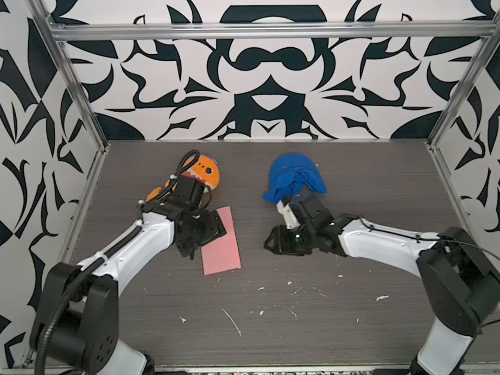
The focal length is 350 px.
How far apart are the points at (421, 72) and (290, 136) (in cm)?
46.9
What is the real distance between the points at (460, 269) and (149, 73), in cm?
95.0
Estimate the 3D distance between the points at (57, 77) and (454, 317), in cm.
111.9
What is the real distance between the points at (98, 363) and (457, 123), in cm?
121.5
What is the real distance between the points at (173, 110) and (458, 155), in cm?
95.4
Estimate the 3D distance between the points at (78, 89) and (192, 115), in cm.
35.8
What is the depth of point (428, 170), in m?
1.214
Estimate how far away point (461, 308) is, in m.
0.472
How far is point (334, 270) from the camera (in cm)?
94.4
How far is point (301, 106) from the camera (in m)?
1.183
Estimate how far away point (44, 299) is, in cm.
45.5
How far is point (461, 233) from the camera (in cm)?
52.0
